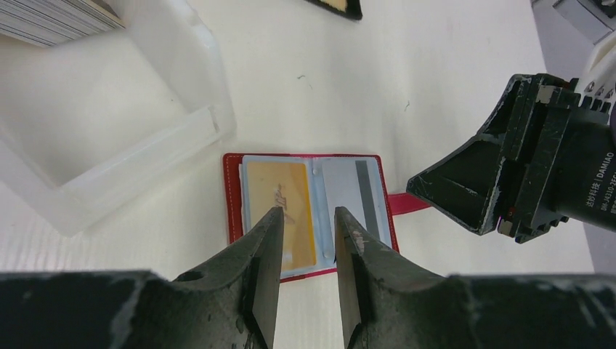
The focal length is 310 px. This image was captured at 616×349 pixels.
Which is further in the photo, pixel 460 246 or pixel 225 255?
pixel 460 246

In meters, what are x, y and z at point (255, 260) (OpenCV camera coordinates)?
(-0.016, 0.023, 0.084)

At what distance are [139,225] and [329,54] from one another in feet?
0.78

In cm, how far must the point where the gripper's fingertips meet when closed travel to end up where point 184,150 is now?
10.3

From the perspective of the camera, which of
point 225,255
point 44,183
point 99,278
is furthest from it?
point 44,183

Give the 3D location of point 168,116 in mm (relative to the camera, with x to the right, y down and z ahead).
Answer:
(-108, -44, 232)

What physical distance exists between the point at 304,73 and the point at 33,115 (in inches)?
8.17

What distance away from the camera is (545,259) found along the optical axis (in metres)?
0.42

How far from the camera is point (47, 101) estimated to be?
200 mm

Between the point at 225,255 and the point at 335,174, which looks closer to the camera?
the point at 225,255

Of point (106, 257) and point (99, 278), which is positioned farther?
point (106, 257)

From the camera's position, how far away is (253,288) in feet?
0.24

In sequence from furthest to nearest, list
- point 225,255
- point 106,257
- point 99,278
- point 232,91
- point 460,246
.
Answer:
point 460,246 > point 232,91 > point 106,257 > point 225,255 > point 99,278

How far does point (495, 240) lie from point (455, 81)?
0.694 feet

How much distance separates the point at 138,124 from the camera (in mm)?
222

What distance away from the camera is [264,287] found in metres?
0.09

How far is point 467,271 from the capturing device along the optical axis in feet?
1.14

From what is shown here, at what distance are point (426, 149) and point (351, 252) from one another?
29.9 cm

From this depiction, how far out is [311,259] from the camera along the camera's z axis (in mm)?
252

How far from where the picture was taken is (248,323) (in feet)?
0.22

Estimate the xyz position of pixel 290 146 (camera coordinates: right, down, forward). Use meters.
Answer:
(-0.020, -0.026, 0.277)

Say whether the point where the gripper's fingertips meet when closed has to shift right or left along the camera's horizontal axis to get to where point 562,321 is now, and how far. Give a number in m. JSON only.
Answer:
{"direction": "right", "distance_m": 0.026}

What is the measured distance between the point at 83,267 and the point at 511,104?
0.28 meters

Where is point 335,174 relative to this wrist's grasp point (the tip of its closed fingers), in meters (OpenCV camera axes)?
(0.022, -0.019, 0.130)

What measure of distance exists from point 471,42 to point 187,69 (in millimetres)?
434

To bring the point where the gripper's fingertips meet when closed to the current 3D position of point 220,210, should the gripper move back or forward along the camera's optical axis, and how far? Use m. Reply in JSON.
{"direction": "forward", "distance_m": 0.086}

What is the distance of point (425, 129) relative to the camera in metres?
0.37
